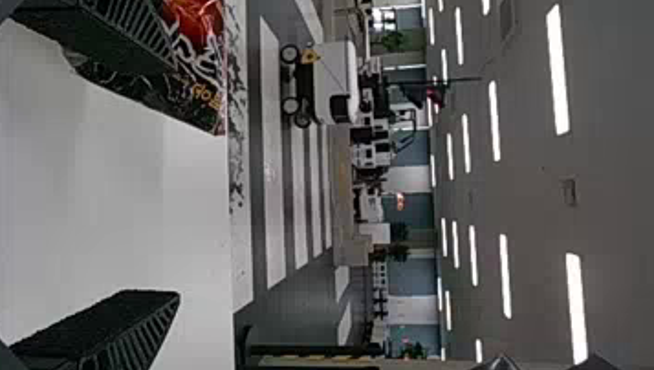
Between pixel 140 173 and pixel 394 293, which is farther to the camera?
pixel 394 293

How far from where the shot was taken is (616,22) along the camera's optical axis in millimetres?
2916

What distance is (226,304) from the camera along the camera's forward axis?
60.3 centimetres

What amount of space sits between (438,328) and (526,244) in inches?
305.28

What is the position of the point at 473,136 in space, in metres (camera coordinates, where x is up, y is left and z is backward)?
(0.962, -2.889, -7.859)

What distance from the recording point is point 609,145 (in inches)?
122.35

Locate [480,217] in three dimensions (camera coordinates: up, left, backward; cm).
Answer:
(-61.2, -294.0, -763.8)

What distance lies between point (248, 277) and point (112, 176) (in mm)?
2495

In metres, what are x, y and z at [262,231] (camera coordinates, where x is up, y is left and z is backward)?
(-0.362, 0.499, -3.096)

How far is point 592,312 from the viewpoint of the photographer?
3.471 meters

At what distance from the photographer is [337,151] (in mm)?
7237

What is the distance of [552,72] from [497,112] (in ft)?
7.283

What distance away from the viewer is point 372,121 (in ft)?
31.652

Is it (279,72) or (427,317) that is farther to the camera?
(427,317)

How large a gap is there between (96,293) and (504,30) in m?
6.145

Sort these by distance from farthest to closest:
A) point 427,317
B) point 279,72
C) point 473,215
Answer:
point 427,317, point 473,215, point 279,72

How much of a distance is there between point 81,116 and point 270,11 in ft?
11.755

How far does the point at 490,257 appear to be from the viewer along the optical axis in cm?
700.9

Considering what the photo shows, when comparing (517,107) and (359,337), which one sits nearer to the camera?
(517,107)

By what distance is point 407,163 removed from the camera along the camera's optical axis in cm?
1196.6

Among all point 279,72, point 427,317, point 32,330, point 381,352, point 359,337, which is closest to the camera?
point 32,330

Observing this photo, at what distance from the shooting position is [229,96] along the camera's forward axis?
2.546 metres

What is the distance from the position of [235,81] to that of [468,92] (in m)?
6.617
